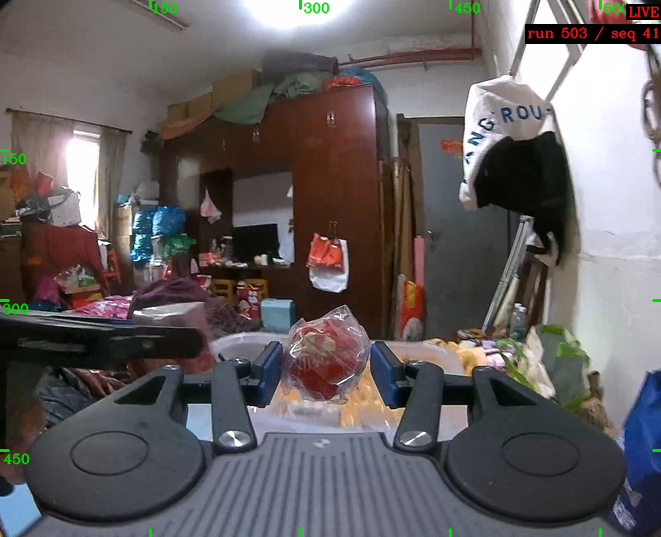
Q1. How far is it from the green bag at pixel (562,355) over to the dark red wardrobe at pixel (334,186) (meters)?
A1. 2.22

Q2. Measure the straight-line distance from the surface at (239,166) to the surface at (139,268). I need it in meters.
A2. 1.59

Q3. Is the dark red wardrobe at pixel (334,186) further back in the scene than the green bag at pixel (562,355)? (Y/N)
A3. Y

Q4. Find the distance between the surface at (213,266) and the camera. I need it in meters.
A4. 3.10

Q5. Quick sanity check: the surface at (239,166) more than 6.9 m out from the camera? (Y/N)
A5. N

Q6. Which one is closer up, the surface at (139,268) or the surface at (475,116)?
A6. surface at (475,116)

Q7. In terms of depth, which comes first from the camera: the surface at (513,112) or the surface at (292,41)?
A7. surface at (513,112)

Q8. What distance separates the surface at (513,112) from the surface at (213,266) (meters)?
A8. 2.95

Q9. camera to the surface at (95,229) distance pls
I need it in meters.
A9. 2.90

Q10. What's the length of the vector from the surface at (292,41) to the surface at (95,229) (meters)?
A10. 3.12

